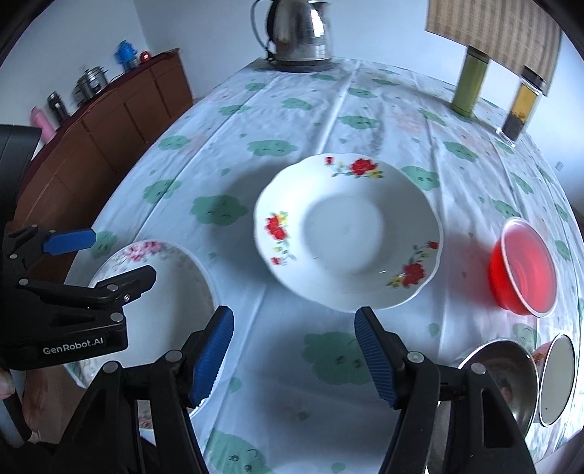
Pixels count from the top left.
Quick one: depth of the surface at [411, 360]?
That's 0.067 m.
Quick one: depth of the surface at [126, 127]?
That's 1.406 m.
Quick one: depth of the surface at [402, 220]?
That's 0.219 m.
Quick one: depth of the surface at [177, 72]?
That's 1.685 m.
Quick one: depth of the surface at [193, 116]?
That's 0.393 m.
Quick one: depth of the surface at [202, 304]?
That's 0.181 m.
